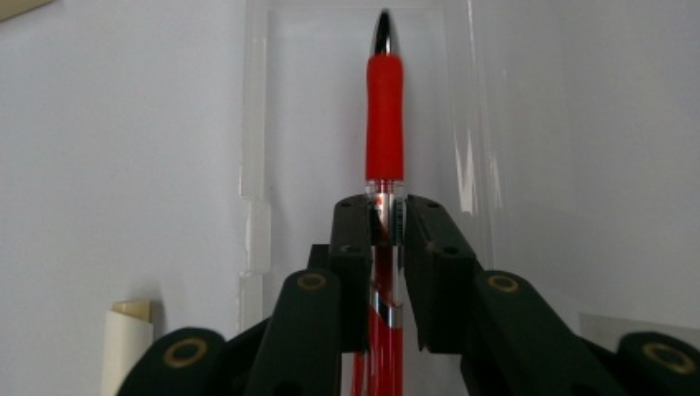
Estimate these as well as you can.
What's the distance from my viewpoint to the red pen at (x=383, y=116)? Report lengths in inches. Roughly 3.8 inches.
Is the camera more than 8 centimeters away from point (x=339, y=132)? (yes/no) Yes.
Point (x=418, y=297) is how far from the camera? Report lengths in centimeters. Roughly 8.0 centimeters.
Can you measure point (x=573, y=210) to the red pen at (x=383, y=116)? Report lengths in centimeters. Roughly 8.0 centimeters.
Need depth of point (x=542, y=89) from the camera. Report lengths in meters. Roughly 0.131 meters.
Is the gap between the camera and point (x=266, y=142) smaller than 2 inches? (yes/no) No.
